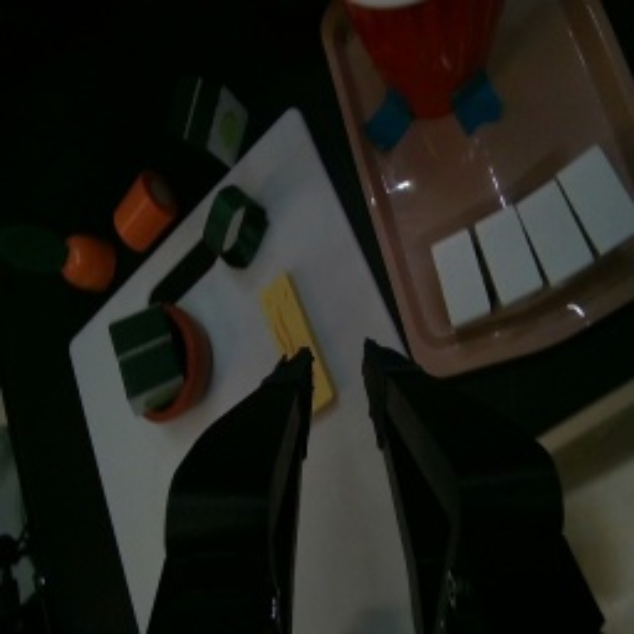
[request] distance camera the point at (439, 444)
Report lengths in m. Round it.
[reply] Depth: 0.08m.
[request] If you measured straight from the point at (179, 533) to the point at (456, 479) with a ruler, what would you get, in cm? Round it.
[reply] Estimated: 5cm.
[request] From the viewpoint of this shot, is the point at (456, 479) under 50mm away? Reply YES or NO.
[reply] NO.
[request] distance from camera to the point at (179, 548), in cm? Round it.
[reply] Maybe 7cm.
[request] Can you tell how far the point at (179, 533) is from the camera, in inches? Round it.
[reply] It's roughly 3in from the lens.
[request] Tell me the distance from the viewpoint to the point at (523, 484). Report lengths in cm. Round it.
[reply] About 7cm.
